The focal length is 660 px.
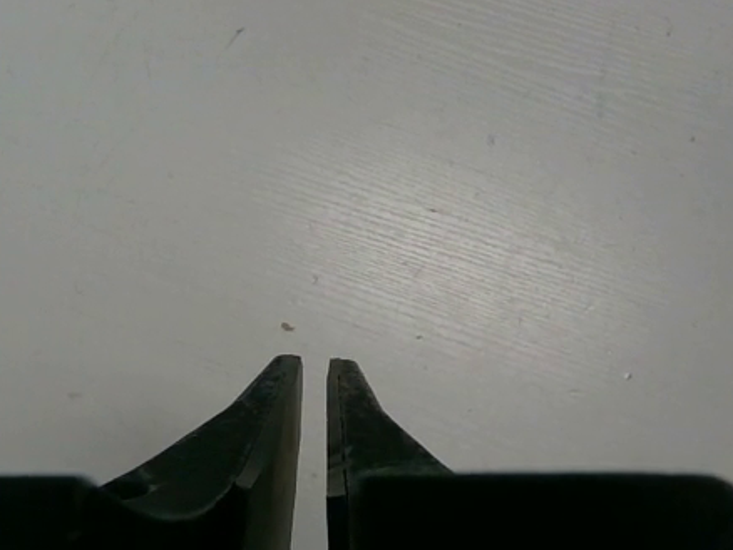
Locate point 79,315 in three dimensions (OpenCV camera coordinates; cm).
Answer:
(-15.6, 2.2, 34.8)

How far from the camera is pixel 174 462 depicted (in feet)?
0.280

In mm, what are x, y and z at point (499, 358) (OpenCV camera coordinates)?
(71, 45, 355)

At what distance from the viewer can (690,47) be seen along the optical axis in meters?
0.384

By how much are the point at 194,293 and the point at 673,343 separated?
0.856 feet

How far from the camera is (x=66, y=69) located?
1.202 ft

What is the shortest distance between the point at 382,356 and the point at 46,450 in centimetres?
18.6

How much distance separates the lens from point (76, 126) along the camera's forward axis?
36.2 cm

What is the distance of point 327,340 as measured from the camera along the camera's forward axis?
1.157ft

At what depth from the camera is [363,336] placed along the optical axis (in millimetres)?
354

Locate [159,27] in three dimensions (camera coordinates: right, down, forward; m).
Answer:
(-0.117, -0.140, 0.372)

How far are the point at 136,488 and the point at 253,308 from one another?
0.281 meters

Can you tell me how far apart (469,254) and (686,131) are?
142 mm

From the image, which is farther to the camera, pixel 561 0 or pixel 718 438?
pixel 561 0

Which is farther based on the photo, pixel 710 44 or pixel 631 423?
pixel 710 44

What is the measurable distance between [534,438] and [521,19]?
23.5 cm

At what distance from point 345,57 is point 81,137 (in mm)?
155

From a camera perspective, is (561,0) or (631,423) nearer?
(631,423)

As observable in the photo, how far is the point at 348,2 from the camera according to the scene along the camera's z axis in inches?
14.90

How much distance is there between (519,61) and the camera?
37.8 centimetres

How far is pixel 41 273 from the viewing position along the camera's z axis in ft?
1.150
